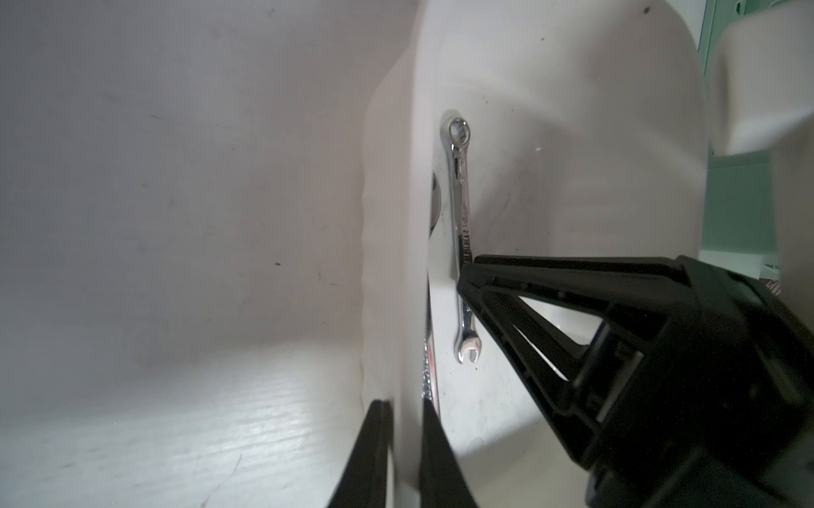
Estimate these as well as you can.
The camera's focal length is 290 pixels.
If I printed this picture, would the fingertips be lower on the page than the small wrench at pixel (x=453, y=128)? yes
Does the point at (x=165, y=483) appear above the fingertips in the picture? no
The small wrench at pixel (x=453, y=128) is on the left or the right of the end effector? right
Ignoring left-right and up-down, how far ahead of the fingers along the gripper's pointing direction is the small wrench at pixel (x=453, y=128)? about 8.1 centimetres
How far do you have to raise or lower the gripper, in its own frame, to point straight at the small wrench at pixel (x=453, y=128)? up by 7.5 centimetres
